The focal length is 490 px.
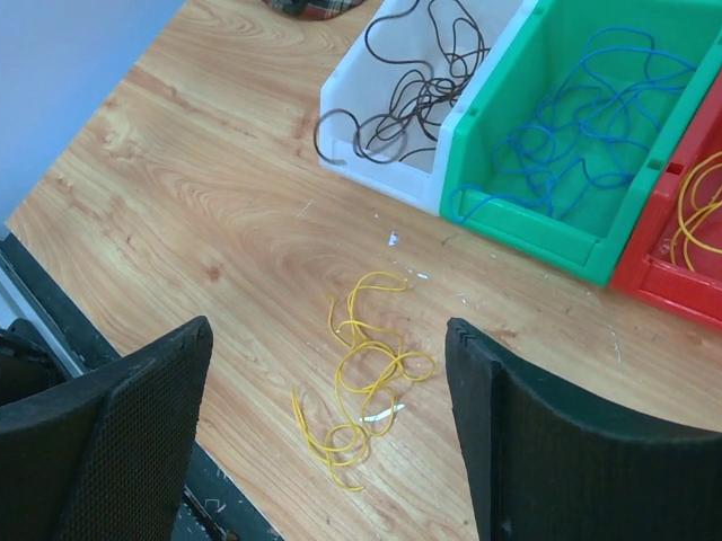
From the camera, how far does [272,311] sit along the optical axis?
410 mm

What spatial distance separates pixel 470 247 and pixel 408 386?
114 millimetres

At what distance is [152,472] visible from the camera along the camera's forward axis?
10.3 centimetres

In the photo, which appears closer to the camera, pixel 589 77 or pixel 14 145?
pixel 589 77

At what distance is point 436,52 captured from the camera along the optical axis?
0.447 metres

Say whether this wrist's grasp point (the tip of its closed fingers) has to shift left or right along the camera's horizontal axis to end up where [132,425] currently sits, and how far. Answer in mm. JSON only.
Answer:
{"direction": "left", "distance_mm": 35}

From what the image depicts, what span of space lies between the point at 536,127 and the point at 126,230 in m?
0.419

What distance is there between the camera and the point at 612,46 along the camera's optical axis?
0.349 meters

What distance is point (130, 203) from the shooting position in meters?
0.532

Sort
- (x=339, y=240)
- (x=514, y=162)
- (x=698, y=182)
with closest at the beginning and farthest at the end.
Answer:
(x=698, y=182) < (x=514, y=162) < (x=339, y=240)

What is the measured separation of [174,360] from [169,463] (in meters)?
0.024

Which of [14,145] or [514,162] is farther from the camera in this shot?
[14,145]

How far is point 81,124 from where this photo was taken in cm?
66.0

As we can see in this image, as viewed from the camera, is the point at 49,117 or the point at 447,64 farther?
the point at 49,117

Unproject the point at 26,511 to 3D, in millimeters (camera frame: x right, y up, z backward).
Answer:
(-44, -32, -63)

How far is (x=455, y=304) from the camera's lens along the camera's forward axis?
35.7 cm

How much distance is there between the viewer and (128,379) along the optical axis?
0.305 ft

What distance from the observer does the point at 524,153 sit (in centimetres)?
37.9

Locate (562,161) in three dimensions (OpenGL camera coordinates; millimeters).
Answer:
(151, 82, -367)

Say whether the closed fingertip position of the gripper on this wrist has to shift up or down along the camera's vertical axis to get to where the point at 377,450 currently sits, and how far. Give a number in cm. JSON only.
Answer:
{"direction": "down", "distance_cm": 10.6}

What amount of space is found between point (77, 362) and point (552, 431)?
0.515 m

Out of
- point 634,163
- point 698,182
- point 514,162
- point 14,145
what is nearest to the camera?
point 698,182

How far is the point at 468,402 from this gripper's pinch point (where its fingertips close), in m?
0.048

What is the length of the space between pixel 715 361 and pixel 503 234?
14.3 centimetres

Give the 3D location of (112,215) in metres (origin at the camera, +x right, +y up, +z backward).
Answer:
(-0.279, 0.061, -0.534)

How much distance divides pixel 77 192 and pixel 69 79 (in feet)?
0.557

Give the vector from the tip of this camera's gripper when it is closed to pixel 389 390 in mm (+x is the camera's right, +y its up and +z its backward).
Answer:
(30, -68, -201)
